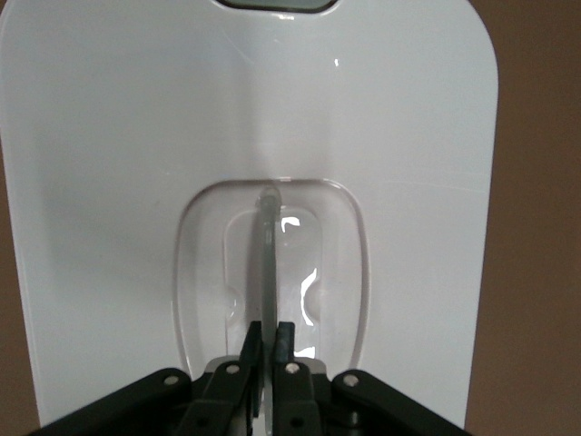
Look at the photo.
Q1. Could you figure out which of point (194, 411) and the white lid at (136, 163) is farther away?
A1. The white lid at (136, 163)

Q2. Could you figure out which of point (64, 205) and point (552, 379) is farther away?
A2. Point (552, 379)

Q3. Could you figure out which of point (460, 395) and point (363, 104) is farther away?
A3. Point (460, 395)

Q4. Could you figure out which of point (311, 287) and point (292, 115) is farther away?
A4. Point (311, 287)

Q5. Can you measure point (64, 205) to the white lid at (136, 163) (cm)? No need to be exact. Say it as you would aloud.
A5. Four centimetres

